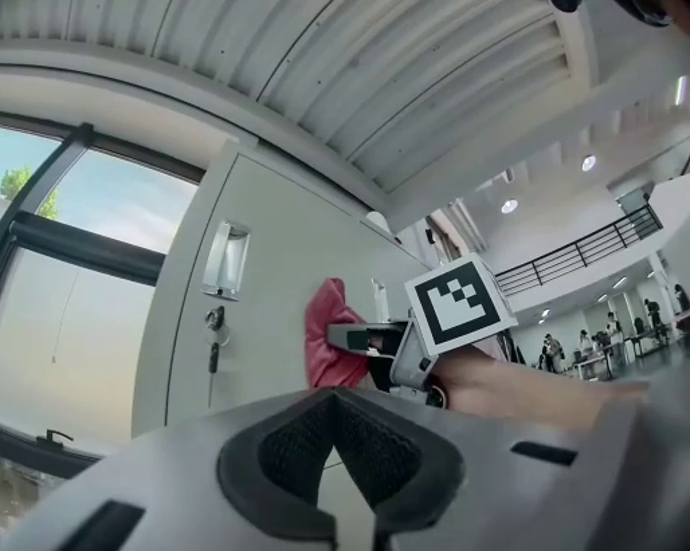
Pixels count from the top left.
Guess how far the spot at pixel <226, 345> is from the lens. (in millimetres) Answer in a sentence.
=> From the viewpoint of this photo, the spot at pixel <226, 345> is 178 millimetres away.
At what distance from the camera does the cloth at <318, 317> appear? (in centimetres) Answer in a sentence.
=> In this image, the depth of the cloth at <318, 317> is roughly 25.7 centimetres.
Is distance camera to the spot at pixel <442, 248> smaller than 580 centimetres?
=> yes
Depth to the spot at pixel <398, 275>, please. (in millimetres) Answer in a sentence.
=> In camera coordinates, the spot at pixel <398, 275> has a depth of 504 millimetres.
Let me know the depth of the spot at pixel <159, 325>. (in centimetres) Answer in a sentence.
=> The range from the camera to the spot at pixel <159, 325> is 13.9 centimetres.
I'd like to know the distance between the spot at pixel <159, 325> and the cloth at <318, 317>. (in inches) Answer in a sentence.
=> The 3D distance between the spot at pixel <159, 325> and the cloth at <318, 317> comes to 7.1 inches.
